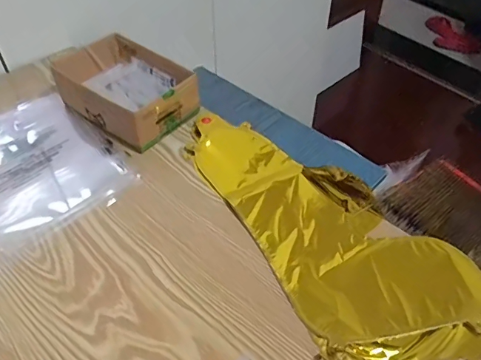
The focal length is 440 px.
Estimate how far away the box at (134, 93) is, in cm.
65.1
